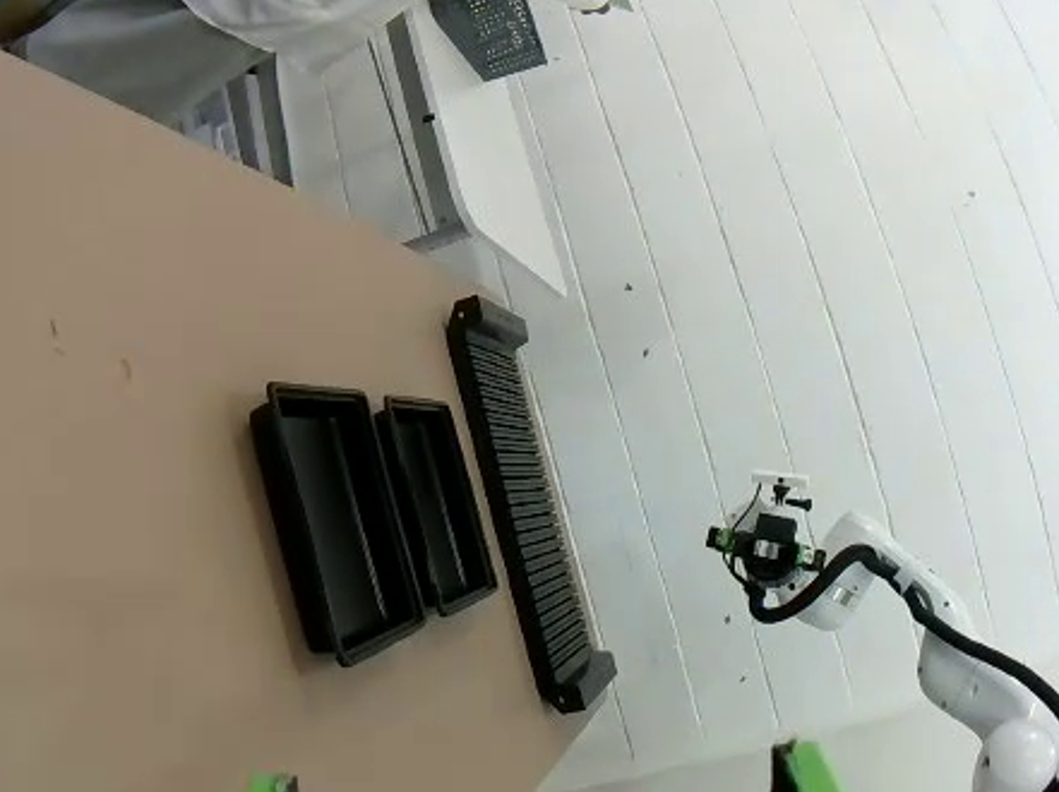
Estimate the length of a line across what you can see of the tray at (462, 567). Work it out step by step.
Physical span ≈ 19.1 cm
Edges: (409, 398), (463, 605)
Span in the image = √((463 - 409)² + (605 - 398)²) = 214 px
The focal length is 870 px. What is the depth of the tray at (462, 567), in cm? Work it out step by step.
Distance = focal length · physical span / span in the image = 870 · 19.1 / 214 = 77.6 cm
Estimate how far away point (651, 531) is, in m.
2.146
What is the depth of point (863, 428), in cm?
201.2
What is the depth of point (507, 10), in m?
1.412
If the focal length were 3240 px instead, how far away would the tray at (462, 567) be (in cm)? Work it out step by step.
Distance = focal length · physical span / span in the image = 3240 · 19.1 / 214 = 289.2 cm
